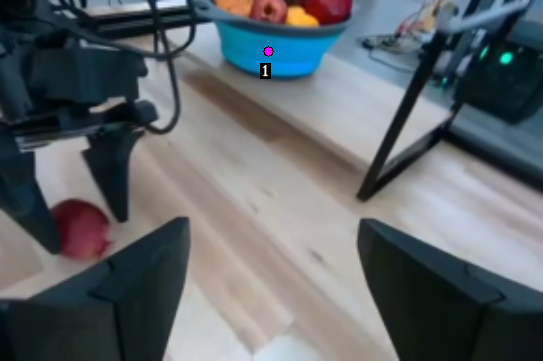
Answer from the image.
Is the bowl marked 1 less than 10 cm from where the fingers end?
no

